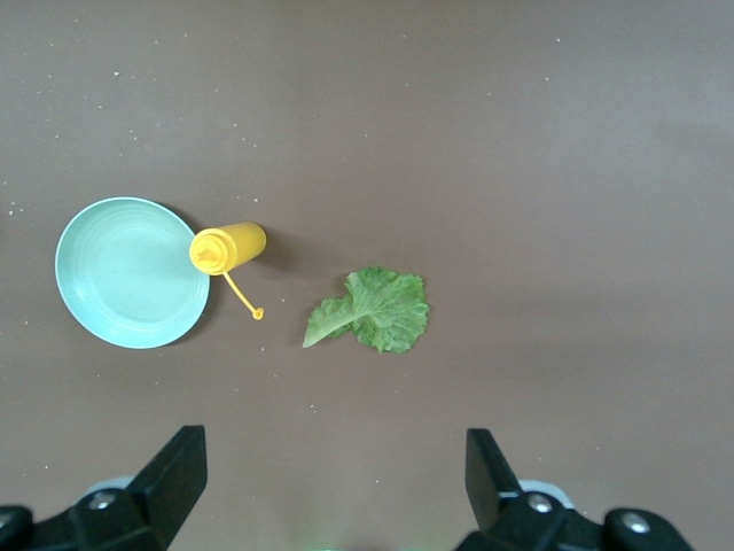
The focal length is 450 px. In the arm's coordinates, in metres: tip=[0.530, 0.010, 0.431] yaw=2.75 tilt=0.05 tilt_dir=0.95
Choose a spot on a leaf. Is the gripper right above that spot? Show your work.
Leaf: at (385, 309)
Where the gripper would land: (362, 270)
Gap right in the image: about 0.031 m
Gap up in the image: about -0.049 m
Image right, in the arm's axes = (cos(yaw), sin(yaw)) = (cos(2.75), sin(2.75)) = (-0.924, 0.382)
Image up, in the arm's axes = (-sin(yaw), cos(yaw)) = (-0.382, -0.924)
Move = gap right * image right + gap up * image up = 0.031 * (-0.924, 0.382) + (-0.049) * (-0.382, -0.924) = (-0.010, 0.057) m
Target = tip + move = (0.530, 0.010) + (-0.010, 0.057) = (0.520, 0.067) m
Distance to move = sqrt((-0.010)^2 + 0.057^2) = 0.058 m
Lined up (within 0.02 m)? 0.058 >= 0.02, so no
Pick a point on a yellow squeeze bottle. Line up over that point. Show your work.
Yellow squeeze bottle: at (220, 249)
Where the gripper would land: (362, 270)
Gap right in the image: about -0.136 m
Gap up in the image: about 0.043 m
Image right, in the arm's axes = (cos(yaw), sin(yaw)) = (cos(2.75), sin(2.75)) = (-0.924, 0.382)
Image up, in the arm's axes = (-sin(yaw), cos(yaw)) = (-0.382, -0.924)
Move = gap right * image right + gap up * image up = -0.136 * (-0.924, 0.382) + 0.043 * (-0.382, -0.924) = (0.109, -0.092) m
Target = tip + move = (0.530, 0.010) + (0.109, -0.092) = (0.639, -0.082) m
Distance to move = sqrt(0.109^2 + (-0.092)^2) = 0.143 m
Already lined up (within 0.02 m)? 0.143 >= 0.02, so no
